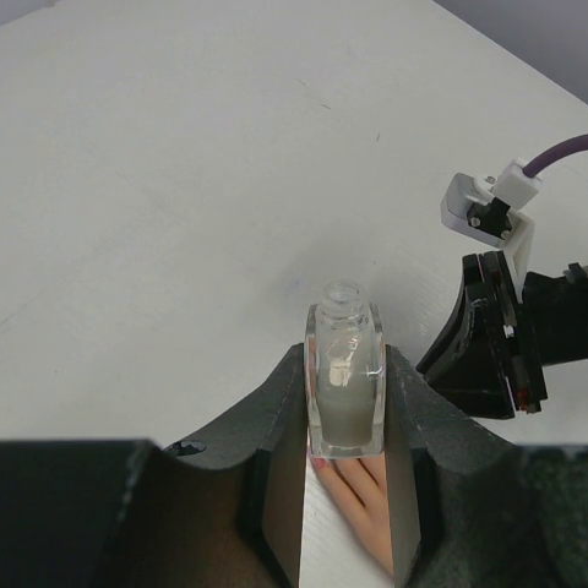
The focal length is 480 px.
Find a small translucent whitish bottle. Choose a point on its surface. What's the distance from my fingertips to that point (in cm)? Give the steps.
Where the fingertips would meet: at (347, 357), depth ≈ 14.9 cm
Small translucent whitish bottle: at (343, 346), depth ≈ 12.4 cm
Ahead = object depth − fingertip depth = 12.4 − 14.9 = -2.5 cm
Right of the fingertips ≈ -0.1 cm
Down from the fingertips ≈ -0.6 cm
Straight-line distance = √(ahead² + right² + down²) = √((-2.5)² + (-0.1)² + (-0.6)²) = 2.6 cm
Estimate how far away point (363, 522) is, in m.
0.331
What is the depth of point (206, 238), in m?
0.424
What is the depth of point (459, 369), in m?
0.321
